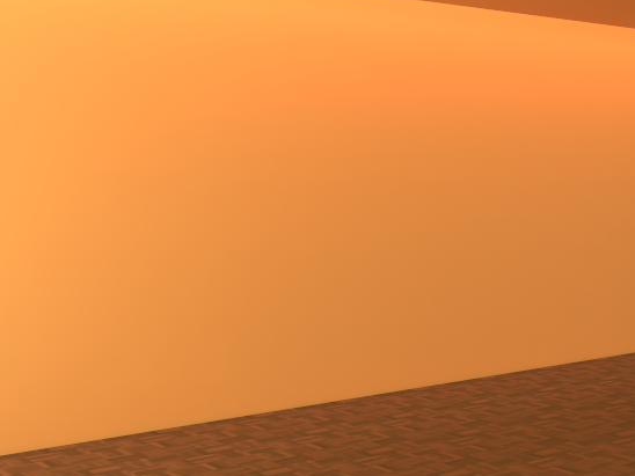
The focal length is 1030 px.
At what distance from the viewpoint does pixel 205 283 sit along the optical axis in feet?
13.9

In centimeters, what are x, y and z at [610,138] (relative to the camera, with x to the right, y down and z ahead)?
(160, -55, 551)

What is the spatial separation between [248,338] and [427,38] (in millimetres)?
1646

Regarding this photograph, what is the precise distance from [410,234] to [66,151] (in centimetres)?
163

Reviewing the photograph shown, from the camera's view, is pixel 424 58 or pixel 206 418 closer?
pixel 206 418

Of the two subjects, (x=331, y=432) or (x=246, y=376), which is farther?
(x=246, y=376)

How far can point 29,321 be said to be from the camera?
387 centimetres

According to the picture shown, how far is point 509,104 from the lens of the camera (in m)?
5.11

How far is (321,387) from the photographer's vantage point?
454cm

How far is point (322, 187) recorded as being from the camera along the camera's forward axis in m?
4.53

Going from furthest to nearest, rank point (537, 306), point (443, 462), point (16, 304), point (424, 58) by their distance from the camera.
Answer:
point (537, 306) → point (424, 58) → point (16, 304) → point (443, 462)

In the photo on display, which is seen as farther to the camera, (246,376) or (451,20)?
(451,20)

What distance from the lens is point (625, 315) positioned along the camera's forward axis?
18.4ft

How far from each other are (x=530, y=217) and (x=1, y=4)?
2.70 meters

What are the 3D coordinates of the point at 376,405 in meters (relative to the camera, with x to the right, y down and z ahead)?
(0.25, 0.73, 4.44)

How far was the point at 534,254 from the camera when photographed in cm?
522

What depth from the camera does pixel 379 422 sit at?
4.11 metres

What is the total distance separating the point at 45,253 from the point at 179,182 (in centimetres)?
59

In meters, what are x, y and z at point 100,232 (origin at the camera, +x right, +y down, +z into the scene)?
(-0.82, -0.02, 4.00)

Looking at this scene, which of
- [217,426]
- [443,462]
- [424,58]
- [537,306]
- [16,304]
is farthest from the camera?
[537,306]

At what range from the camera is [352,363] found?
15.2ft

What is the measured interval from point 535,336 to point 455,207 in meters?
0.86

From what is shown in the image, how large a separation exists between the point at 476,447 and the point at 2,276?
5.92ft
